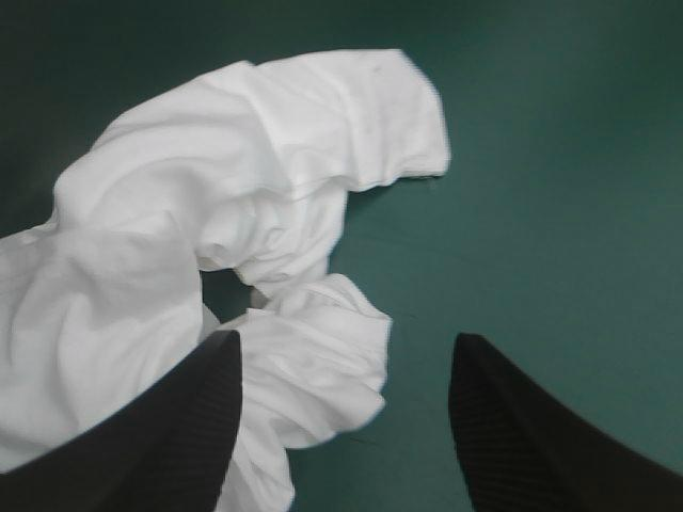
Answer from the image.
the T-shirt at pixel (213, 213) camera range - 23.7 cm
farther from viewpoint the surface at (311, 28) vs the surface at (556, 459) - The surface at (311, 28)
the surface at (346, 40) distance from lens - 35.7 cm
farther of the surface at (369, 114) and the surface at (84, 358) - The surface at (369, 114)
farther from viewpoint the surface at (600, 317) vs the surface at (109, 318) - The surface at (600, 317)
